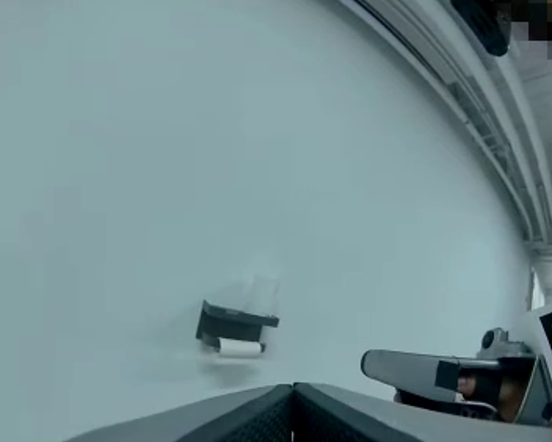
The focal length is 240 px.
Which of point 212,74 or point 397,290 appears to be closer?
point 212,74

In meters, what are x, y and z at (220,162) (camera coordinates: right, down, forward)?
(-0.151, -0.161, 0.642)

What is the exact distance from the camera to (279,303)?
0.649 m

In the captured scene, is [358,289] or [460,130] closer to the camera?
[358,289]

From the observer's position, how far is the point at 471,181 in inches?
59.69

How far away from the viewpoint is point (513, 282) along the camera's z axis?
205.2 centimetres

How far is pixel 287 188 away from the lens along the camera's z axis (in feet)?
2.382

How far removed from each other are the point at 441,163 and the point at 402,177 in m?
0.516

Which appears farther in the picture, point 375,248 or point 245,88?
point 375,248

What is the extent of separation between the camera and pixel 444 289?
3.624 ft

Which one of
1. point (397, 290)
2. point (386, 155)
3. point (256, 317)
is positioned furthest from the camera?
point (386, 155)

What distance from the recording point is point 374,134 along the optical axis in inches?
38.62

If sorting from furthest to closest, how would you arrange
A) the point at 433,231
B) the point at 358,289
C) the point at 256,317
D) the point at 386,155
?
the point at 433,231 → the point at 386,155 → the point at 358,289 → the point at 256,317

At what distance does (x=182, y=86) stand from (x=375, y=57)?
1067 millimetres

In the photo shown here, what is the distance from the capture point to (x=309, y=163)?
783 millimetres

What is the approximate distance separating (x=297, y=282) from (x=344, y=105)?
2.404 feet

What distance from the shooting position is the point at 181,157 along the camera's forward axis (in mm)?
597

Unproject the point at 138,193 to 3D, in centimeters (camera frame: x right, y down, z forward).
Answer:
(-32.7, -7.3, 53.6)

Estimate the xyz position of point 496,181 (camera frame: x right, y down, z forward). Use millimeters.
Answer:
(2310, -523, 1950)

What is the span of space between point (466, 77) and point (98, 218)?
2.059m

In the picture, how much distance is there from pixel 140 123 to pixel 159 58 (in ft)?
0.741

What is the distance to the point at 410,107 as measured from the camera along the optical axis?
119.6 cm

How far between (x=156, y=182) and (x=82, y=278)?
28.1cm
